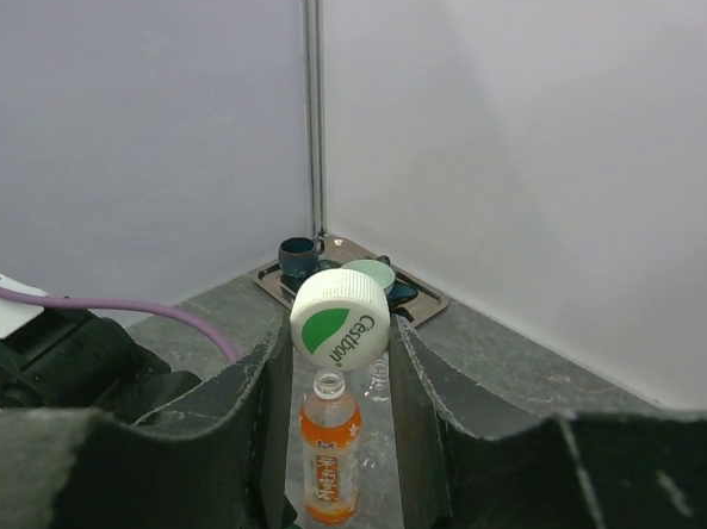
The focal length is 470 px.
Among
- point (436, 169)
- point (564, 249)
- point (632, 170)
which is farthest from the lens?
point (436, 169)

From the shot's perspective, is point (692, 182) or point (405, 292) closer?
point (692, 182)

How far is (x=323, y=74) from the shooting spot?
997 mm

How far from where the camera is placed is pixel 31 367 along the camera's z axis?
0.968 ft

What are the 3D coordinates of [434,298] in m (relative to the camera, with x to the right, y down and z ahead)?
(0.160, 0.067, 0.923)

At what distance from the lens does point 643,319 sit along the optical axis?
70.6 cm

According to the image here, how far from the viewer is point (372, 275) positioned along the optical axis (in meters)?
0.892

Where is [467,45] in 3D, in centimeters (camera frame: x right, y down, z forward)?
(18.4, -35.2, 74.5)

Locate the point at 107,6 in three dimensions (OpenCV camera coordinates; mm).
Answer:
(-374, -393, 694)

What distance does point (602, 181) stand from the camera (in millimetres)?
676

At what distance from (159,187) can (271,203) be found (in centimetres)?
27.0

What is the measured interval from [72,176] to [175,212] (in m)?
0.199

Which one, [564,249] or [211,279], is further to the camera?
[211,279]

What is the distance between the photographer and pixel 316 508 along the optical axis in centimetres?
53.6

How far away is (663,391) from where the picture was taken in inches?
28.34

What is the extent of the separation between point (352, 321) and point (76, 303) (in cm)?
28.5

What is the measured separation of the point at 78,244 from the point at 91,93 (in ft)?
0.843

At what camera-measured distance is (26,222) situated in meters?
0.730

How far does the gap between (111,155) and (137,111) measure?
0.087 metres

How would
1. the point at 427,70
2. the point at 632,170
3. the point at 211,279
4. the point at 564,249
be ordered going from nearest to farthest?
the point at 632,170 < the point at 564,249 < the point at 427,70 < the point at 211,279

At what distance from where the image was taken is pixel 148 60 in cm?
76.4

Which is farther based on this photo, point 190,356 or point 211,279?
point 211,279

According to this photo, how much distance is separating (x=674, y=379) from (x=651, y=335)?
0.075m
